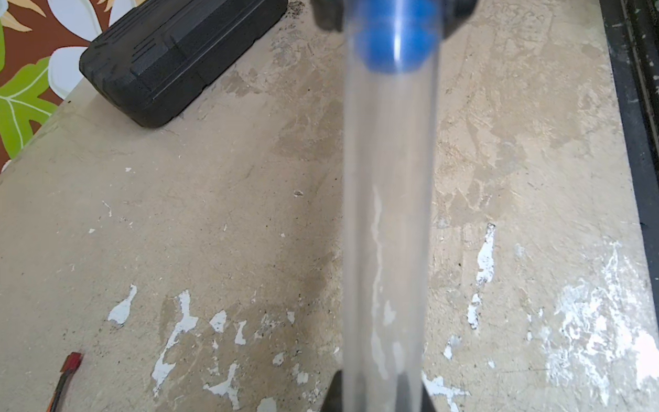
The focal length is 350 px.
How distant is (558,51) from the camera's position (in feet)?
0.946

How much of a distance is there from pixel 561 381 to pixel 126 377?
11.58 inches

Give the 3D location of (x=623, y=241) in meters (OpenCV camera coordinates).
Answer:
(0.184, 0.021, 0.199)

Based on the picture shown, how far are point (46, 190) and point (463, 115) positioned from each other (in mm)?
476

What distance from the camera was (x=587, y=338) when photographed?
0.184m

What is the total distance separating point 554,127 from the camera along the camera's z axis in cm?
25.4

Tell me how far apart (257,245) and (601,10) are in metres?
0.370

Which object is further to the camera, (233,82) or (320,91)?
(233,82)

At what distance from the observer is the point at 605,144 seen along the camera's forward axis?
23.2 cm

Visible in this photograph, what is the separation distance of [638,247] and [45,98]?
2.412 ft

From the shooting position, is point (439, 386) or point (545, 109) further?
point (545, 109)

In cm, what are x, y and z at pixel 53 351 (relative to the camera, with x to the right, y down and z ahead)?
(-22.1, 11.0, 32.6)

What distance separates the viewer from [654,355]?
6.64 inches

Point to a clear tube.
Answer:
(388,209)

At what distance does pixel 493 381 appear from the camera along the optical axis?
193 millimetres

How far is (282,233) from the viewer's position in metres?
0.300

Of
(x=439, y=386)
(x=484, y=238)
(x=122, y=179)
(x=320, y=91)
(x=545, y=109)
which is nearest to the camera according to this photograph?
(x=439, y=386)

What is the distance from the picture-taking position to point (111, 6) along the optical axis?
2.132ft
